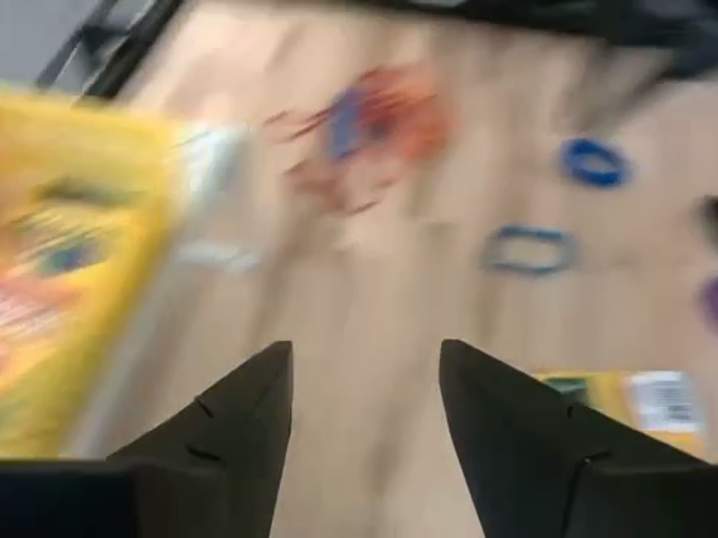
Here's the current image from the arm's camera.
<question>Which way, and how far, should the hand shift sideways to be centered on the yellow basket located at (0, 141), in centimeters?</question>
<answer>left 16.9</answer>
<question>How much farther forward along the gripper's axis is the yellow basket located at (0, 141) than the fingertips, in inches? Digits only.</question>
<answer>5.7</answer>
